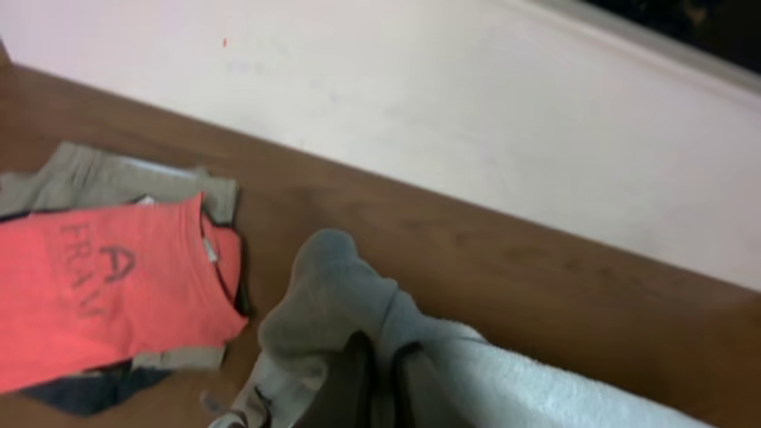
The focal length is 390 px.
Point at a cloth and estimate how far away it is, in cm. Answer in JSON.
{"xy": [88, 178], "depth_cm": 48.2}
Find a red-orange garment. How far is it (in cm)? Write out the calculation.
Location: (117, 291)
Opposite edges: (108, 208), (124, 358)
Size in the image = sqrt((124 - 108)^2 + (358 - 208)^2) = 151 px
Physical size ≈ 15.4 cm
Depth = focal length * physical size / size in the image = 390 * 15.4 / 151 = 39.8 cm
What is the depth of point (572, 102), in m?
0.58
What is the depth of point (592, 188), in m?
0.70
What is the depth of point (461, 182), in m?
0.73
